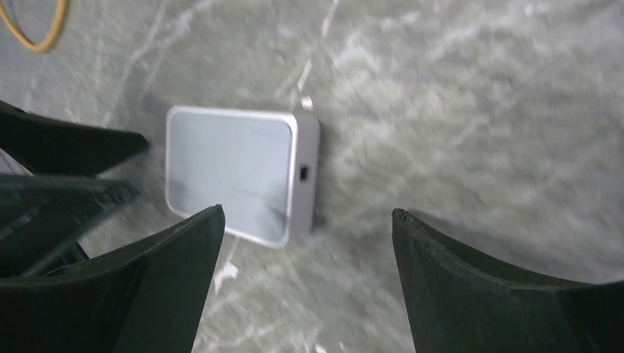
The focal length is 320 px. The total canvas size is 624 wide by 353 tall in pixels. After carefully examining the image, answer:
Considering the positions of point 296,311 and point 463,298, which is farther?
point 296,311

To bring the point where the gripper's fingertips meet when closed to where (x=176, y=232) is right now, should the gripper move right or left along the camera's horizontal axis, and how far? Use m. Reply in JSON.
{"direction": "left", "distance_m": 0.042}

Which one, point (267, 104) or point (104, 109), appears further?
point (104, 109)

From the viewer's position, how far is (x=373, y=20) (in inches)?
6.02

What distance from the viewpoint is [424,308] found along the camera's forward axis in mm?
103

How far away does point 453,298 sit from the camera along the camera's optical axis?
0.268ft

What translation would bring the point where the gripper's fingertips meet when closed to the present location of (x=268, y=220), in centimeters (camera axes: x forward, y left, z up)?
(1.8, 2.0, -0.5)

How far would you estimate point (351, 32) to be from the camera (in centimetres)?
15.9

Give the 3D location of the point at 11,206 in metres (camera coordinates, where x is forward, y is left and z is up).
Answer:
(0.153, 0.149, -0.015)

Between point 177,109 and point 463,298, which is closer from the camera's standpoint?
point 463,298

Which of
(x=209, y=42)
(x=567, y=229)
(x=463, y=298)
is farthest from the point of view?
(x=209, y=42)

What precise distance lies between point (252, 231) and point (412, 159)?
0.300ft

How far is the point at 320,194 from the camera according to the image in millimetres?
176

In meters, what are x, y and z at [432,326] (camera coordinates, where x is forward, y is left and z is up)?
(0.097, -0.035, -0.046)

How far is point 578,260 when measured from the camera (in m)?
0.12

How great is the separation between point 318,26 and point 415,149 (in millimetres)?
83

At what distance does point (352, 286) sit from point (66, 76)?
353 mm

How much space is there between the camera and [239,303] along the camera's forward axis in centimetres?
21.7

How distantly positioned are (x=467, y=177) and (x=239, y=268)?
153 millimetres

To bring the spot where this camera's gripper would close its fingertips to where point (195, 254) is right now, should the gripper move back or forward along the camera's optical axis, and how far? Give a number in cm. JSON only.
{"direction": "back", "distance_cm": 3.2}

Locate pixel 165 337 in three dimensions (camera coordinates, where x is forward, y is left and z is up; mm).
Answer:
(96, 46, -49)

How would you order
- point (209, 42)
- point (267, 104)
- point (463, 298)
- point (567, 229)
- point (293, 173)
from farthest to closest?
point (209, 42) → point (267, 104) → point (293, 173) → point (567, 229) → point (463, 298)

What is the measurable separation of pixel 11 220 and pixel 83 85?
202 mm

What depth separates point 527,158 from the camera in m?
0.12

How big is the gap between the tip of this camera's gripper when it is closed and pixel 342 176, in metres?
0.03

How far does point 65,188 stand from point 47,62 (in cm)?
27.7

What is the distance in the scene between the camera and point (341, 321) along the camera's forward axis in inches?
6.92
